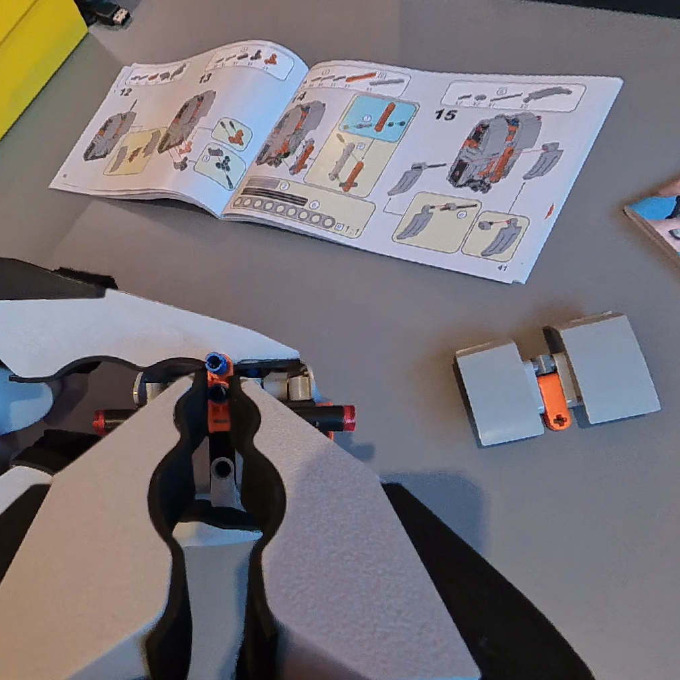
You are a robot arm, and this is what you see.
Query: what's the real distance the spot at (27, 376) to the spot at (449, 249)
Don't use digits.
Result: twenty-two centimetres
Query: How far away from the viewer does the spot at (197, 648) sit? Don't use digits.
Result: twenty-three centimetres
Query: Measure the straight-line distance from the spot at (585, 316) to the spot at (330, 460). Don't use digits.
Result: nineteen centimetres
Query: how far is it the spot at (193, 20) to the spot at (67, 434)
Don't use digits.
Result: forty-one centimetres
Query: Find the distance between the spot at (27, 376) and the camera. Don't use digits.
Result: sixteen centimetres
